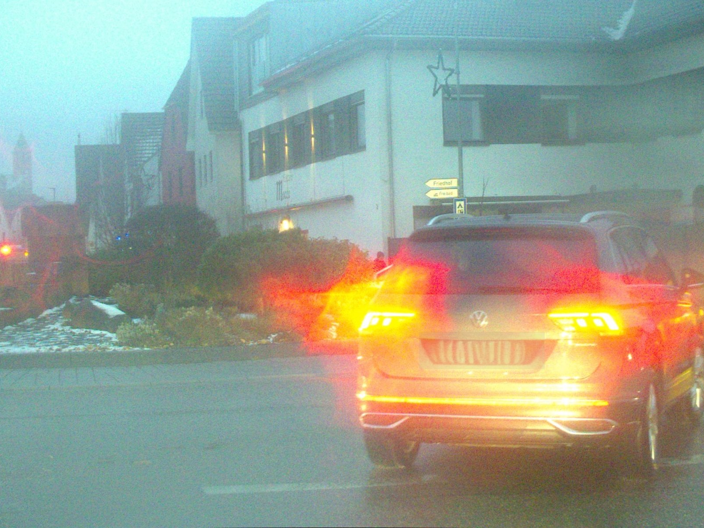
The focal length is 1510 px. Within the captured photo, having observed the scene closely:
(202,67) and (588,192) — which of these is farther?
(202,67)

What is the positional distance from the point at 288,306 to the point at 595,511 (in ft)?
39.9

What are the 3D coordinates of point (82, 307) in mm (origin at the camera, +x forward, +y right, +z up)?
(19709, -3541, -573)

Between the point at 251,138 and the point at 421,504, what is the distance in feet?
174

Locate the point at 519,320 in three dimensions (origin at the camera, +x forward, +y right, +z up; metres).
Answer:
(8.54, 0.95, -0.32)

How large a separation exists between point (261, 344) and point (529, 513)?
32.6 feet

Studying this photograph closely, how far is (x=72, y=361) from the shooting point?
55.3ft

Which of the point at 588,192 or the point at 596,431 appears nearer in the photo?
the point at 596,431

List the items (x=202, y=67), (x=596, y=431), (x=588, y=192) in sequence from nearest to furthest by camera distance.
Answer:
(x=596, y=431) → (x=588, y=192) → (x=202, y=67)

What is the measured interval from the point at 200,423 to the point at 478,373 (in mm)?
4064

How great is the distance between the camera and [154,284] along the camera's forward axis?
21214 millimetres

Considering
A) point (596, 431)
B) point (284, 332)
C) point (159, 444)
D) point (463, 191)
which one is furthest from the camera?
point (463, 191)

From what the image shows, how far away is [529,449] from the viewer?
843 centimetres

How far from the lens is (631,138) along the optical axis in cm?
4434

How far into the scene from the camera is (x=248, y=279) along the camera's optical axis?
1958cm

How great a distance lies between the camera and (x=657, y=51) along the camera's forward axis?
143ft

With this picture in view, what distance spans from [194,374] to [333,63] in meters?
30.2

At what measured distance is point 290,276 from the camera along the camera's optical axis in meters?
19.1

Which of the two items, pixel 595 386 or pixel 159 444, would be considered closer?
pixel 595 386

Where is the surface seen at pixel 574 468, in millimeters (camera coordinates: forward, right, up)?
(8381, 1233, -1128)

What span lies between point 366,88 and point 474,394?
35912 mm

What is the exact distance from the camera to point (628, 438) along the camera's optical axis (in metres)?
8.42

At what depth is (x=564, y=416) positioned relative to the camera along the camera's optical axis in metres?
8.36
